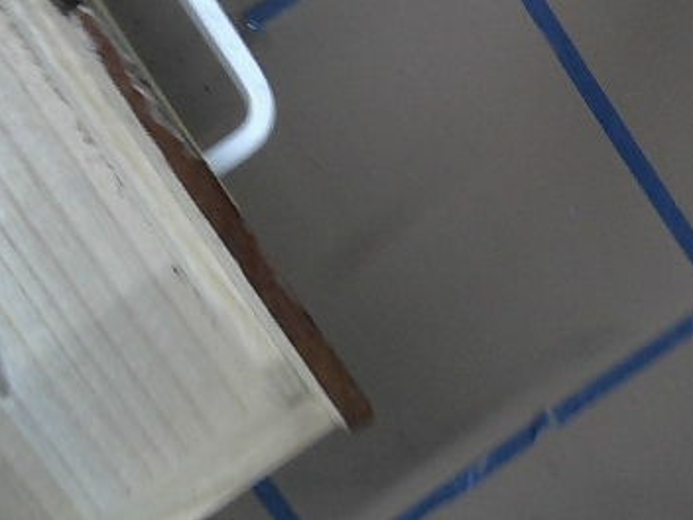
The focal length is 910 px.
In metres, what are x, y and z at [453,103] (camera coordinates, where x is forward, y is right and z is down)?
(0.440, 0.049, -0.073)

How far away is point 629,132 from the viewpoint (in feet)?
1.50

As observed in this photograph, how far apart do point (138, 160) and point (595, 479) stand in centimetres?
29.1

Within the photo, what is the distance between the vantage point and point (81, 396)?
0.30m

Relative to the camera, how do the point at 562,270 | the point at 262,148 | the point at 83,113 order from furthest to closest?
1. the point at 562,270
2. the point at 262,148
3. the point at 83,113

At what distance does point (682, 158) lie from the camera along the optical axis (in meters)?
0.46

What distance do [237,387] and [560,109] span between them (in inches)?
8.94

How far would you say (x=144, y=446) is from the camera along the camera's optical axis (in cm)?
30.4

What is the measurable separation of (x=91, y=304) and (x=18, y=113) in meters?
0.07

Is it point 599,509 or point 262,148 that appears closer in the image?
point 262,148

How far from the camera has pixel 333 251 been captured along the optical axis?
17.04 inches

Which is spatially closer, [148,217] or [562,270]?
[148,217]

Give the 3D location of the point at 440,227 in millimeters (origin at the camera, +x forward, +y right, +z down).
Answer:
(441, 43, -15)

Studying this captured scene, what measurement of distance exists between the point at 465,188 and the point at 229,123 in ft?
0.38

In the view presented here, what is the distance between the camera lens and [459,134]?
1.447 feet

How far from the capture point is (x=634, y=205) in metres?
0.46

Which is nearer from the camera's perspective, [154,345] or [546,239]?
[154,345]

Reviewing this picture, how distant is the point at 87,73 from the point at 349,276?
0.644ft

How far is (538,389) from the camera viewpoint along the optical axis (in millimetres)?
453

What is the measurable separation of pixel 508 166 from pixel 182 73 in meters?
0.16

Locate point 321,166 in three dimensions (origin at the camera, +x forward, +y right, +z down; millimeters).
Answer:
(430, -12, -44)

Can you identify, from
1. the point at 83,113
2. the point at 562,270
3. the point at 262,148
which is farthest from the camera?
the point at 562,270

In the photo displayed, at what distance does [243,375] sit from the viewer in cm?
30.8
